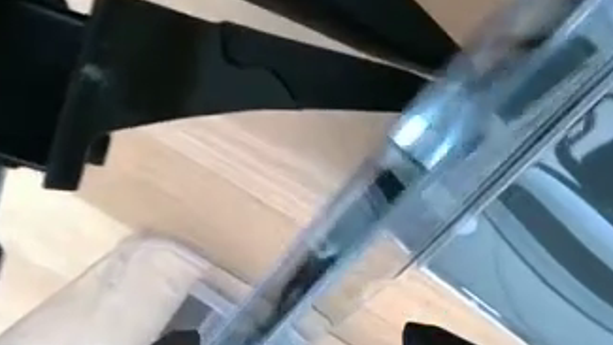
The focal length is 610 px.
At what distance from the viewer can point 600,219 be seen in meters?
0.229

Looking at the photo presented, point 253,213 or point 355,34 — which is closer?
point 355,34

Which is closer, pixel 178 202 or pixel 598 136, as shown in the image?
pixel 598 136

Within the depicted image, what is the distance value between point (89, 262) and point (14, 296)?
0.055 m

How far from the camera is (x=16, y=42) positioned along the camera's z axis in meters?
0.086

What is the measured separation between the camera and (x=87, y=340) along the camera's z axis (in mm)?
301

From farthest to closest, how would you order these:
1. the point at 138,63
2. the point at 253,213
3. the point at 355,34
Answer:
the point at 253,213
the point at 355,34
the point at 138,63

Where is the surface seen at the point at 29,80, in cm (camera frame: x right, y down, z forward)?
(-4.1, -1.4, 8.7)

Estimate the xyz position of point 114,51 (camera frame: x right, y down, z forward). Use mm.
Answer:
(-28, -18, 89)

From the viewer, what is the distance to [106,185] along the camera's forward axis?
0.266m

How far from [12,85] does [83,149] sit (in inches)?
0.55

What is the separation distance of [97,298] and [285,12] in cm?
21.9

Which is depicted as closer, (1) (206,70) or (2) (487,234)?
(1) (206,70)

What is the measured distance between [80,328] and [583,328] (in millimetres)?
231

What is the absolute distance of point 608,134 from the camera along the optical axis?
0.220 metres

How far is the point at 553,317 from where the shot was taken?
0.804ft

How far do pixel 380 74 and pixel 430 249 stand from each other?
0.456 ft

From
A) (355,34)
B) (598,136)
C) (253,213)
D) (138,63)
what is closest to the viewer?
(138,63)

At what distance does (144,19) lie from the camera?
92 mm

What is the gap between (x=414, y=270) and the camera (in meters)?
0.249

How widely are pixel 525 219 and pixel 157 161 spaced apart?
14.7 centimetres

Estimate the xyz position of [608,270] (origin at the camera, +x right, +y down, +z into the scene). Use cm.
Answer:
(11.0, 3.7, 23.4)

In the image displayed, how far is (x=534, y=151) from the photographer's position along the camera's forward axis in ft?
0.740
